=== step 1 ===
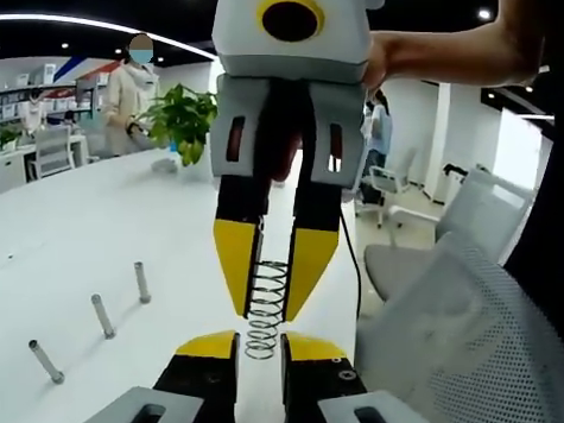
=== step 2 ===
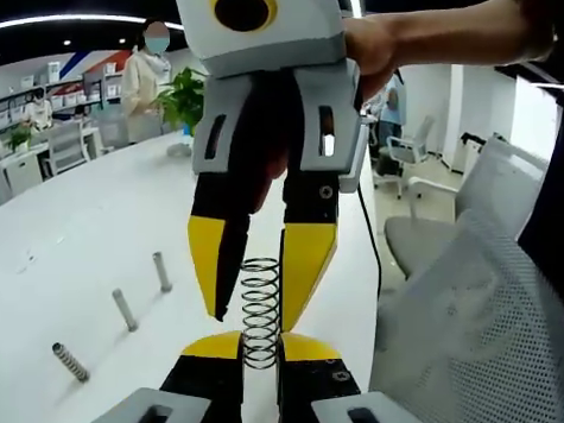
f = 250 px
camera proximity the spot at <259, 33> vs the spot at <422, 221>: The spot at <259, 33>
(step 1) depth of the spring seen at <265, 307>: 11.6cm
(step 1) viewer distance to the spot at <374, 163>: 285.8cm
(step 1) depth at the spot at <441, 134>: 381.0cm
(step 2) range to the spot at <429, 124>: 238.2cm
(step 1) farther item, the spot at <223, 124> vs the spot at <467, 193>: The spot at <467, 193>
